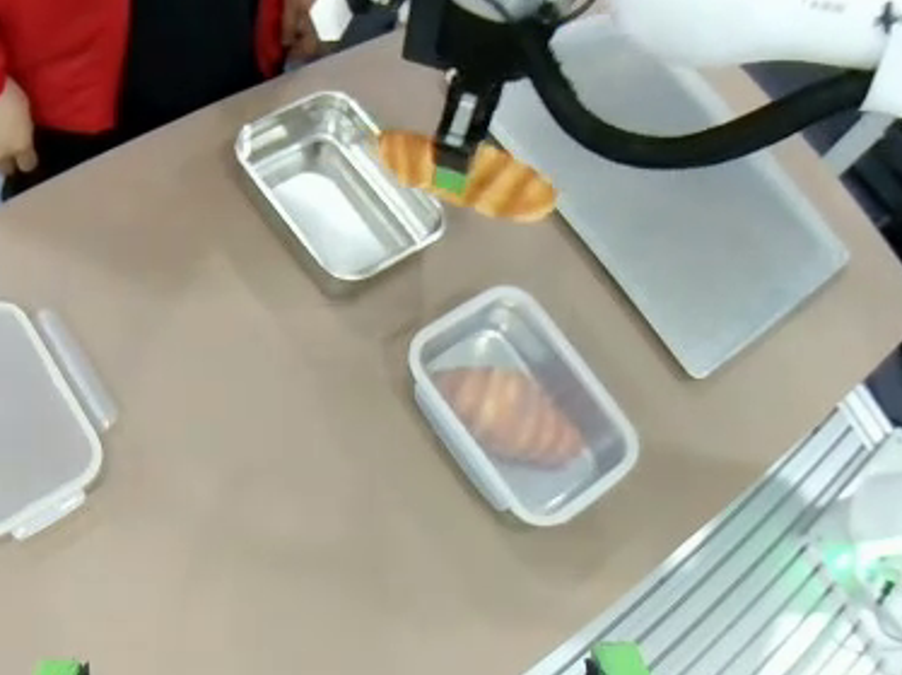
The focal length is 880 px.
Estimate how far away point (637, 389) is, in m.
0.783
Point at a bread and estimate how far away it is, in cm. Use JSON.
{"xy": [510, 413], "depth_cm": 75.0}
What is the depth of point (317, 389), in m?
0.733
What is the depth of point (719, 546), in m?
0.892
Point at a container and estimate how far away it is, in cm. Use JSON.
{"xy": [498, 329], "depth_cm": 76.0}
